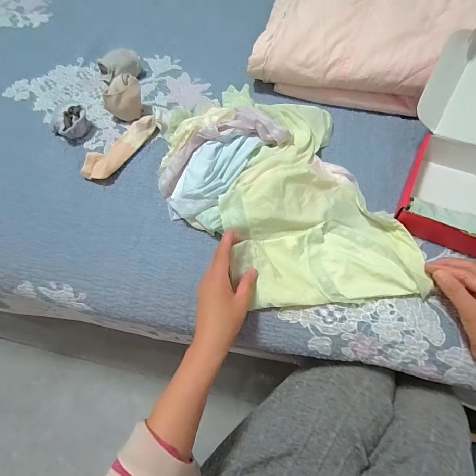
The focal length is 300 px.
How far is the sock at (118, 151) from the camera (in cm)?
50.1
